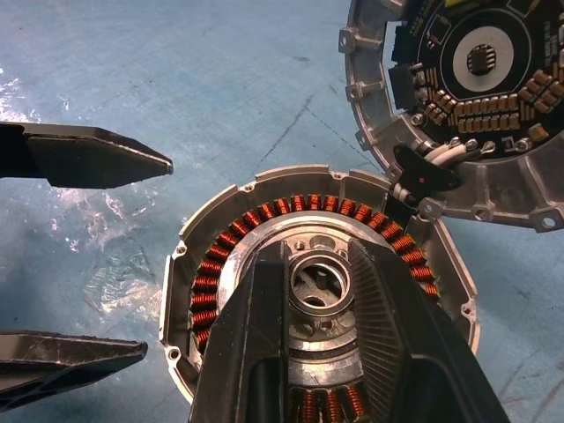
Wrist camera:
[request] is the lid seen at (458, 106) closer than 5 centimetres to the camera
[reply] No.
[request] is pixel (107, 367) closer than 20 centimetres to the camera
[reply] Yes.
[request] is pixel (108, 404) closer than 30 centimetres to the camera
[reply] Yes.
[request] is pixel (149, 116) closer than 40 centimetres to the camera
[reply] Yes.
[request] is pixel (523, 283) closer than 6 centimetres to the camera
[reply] No.
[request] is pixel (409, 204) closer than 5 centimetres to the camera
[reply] No.
